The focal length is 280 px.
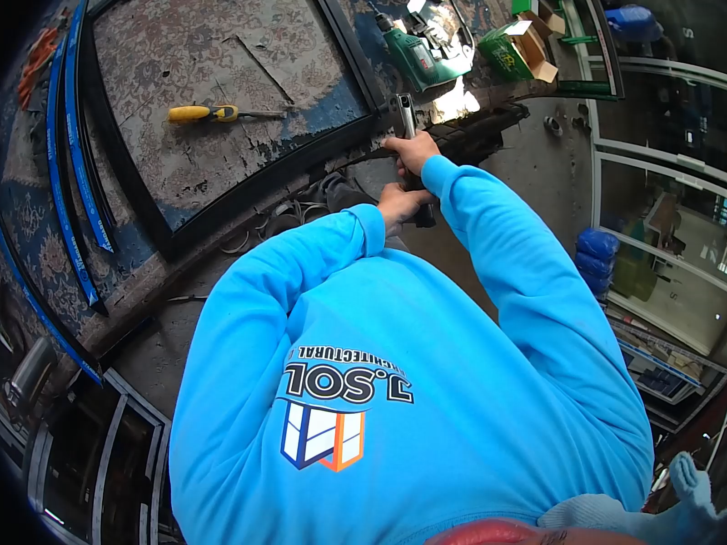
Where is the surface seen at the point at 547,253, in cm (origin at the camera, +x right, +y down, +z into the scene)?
(20.4, -2.1, 26.4)

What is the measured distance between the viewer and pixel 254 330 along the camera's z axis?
0.239 meters

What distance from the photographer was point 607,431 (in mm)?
125

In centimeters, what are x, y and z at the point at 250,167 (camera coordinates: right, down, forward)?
(-19.8, -17.8, 43.2)

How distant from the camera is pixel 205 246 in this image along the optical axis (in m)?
0.446

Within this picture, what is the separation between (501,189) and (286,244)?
0.287m

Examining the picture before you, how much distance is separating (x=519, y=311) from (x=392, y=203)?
0.240 m

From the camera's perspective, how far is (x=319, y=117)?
1.448ft

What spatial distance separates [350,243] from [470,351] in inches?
8.29

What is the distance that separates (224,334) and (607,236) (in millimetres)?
3153

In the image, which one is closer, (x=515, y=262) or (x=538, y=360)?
(x=538, y=360)

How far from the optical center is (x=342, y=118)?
0.458 m

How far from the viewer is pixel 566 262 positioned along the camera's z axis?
0.252 metres

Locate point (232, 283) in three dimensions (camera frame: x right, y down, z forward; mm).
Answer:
(-131, 11, 257)

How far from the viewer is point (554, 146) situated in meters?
1.760

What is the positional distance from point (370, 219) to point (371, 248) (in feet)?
0.137

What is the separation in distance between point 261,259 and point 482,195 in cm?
28.5

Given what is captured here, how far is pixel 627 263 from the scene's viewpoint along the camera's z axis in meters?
2.050

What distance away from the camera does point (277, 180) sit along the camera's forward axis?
0.455 metres
